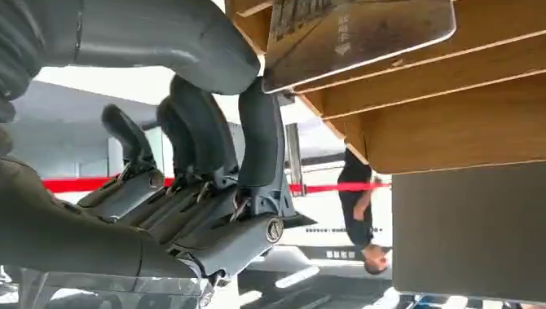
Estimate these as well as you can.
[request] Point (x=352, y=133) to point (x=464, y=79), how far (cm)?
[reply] 7.8 centimeters
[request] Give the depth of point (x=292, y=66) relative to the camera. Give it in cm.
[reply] 11.1 centimeters
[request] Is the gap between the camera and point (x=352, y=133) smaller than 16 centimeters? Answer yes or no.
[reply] no
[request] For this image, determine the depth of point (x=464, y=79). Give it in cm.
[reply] 16.3 centimeters
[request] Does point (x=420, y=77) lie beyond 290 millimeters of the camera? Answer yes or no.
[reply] no
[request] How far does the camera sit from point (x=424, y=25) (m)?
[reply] 0.089 meters
